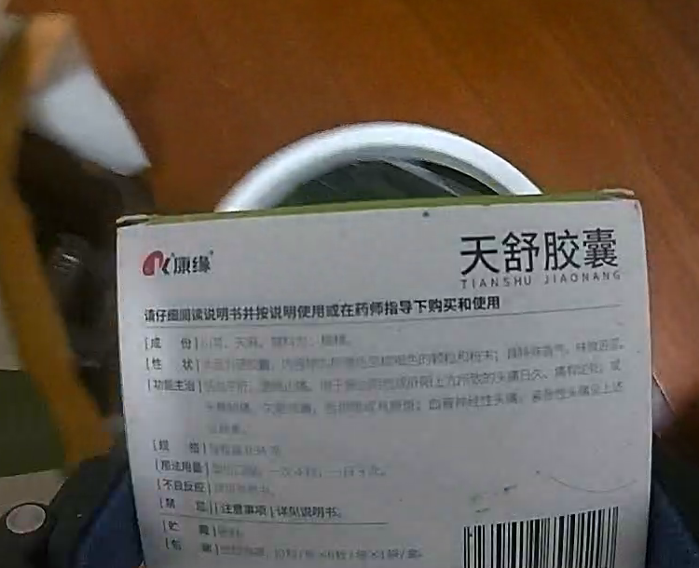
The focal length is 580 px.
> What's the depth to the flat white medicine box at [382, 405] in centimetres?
9.0
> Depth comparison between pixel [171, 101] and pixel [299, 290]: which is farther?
pixel [171, 101]
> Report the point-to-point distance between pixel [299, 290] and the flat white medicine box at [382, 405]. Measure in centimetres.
2.3
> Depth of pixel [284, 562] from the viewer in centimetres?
9.0
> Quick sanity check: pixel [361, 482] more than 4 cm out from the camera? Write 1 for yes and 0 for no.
1
